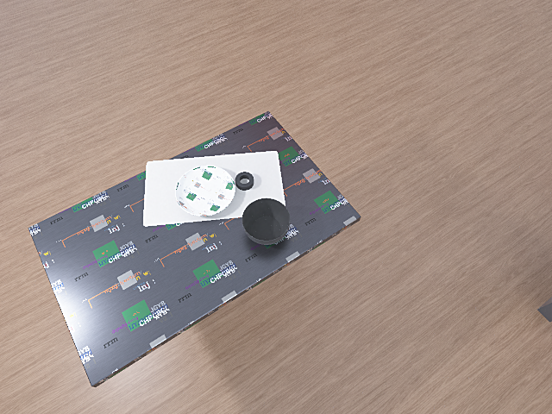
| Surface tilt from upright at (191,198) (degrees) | 88 degrees |
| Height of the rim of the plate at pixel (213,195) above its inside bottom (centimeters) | 2.2 centimetres |
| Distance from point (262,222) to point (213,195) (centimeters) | 17.6 centimetres |
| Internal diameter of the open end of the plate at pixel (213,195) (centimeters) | 17.4 centimetres |
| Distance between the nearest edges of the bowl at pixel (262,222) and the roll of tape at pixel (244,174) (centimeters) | 8.5 centimetres |
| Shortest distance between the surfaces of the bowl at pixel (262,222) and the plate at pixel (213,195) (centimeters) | 6.8 centimetres |
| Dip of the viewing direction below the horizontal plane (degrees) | 60 degrees |
